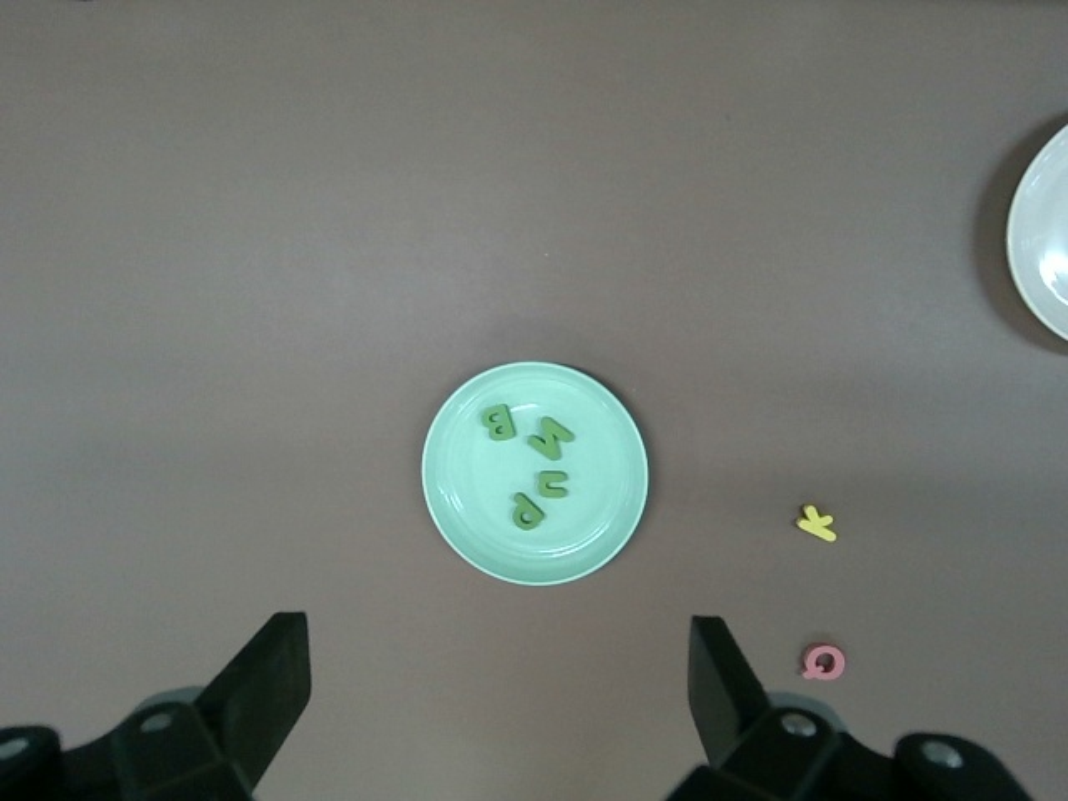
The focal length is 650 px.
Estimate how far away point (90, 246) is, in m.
0.620
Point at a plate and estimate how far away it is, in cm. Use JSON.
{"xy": [536, 466], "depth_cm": 58.8}
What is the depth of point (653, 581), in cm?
59.1
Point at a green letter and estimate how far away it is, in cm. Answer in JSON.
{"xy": [554, 433], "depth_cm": 57.8}
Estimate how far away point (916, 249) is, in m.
0.531
